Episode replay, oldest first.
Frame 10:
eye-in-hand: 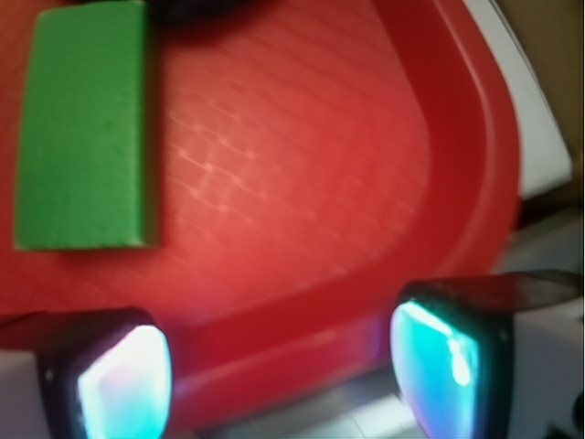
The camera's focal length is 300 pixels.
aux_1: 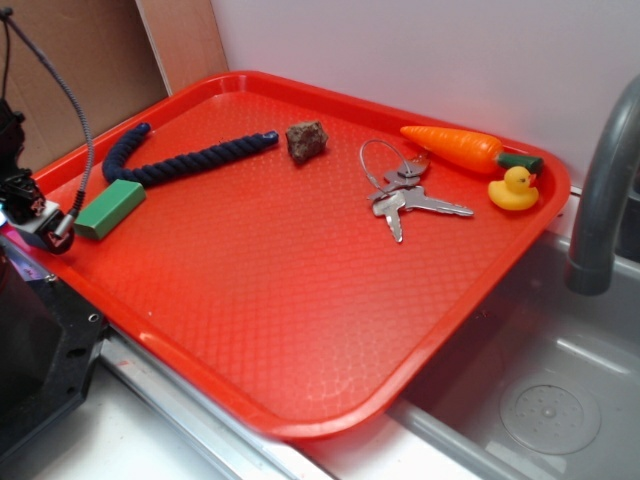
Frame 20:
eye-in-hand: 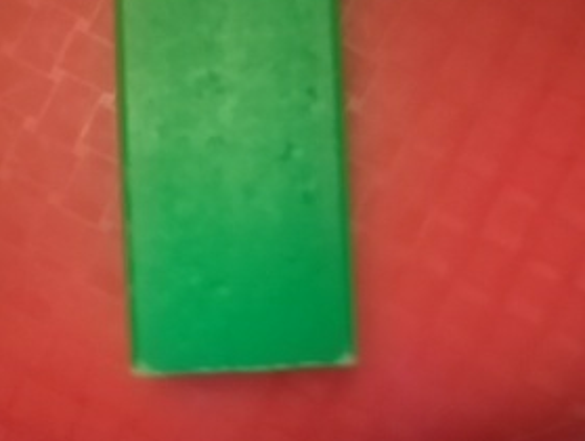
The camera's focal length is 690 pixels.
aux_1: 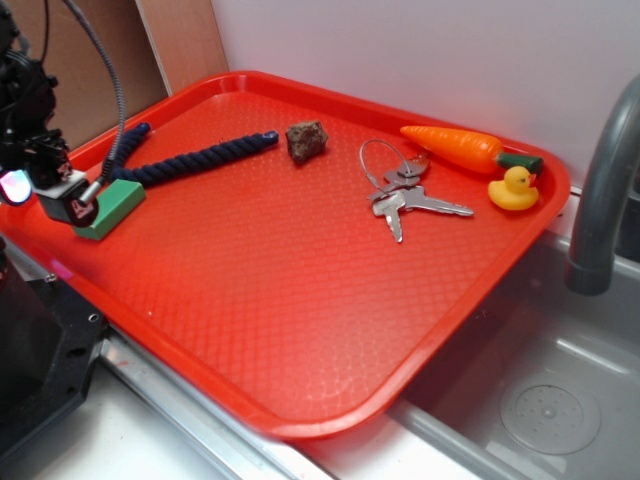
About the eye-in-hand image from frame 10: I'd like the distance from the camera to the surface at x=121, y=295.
~98 mm.
